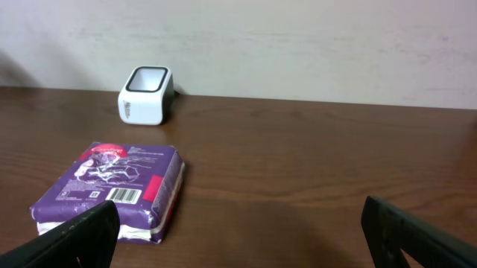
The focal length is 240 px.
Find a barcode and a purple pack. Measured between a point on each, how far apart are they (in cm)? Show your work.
Barcode: at (123, 196), depth ≈ 24.2 cm
Purple pack: at (128, 174), depth ≈ 26.8 cm
Offset across the image ≈ 1.8 cm
Depth offset = 26.8 - 24.2 = 2.6 cm
Straight-line distance = √(offset across the image² + depth offset²) = √(1.8² + 2.6²) = 3.2 cm
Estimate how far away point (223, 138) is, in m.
0.443
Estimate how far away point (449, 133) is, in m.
0.460
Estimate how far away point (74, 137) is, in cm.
44.3
